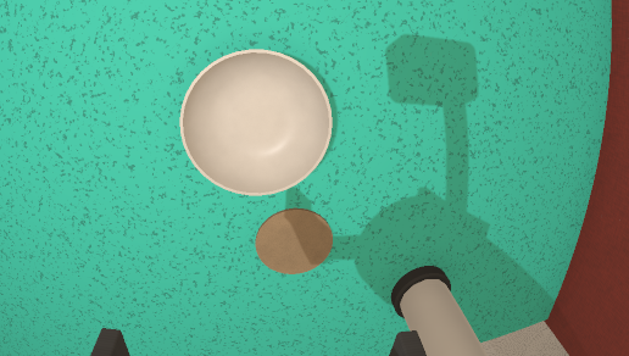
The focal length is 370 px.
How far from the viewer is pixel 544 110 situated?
0.429 m

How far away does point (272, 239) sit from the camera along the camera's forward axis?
43.8cm

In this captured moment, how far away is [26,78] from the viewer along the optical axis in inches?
12.31

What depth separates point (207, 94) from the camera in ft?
1.138

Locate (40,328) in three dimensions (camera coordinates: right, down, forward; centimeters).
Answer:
(-45.1, 25.8, 45.9)

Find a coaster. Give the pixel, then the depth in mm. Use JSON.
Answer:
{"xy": [294, 240], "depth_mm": 444}

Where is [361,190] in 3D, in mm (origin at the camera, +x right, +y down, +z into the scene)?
(56, 15, 434)

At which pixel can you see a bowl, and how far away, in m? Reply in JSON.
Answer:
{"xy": [256, 122], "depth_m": 0.377}

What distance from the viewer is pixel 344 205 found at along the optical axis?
0.438 meters

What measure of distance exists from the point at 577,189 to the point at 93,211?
2.318ft

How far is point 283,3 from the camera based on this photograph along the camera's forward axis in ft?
1.101

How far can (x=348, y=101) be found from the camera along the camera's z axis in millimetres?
387

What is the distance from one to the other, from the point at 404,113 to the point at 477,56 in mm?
115

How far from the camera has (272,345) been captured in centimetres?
52.4
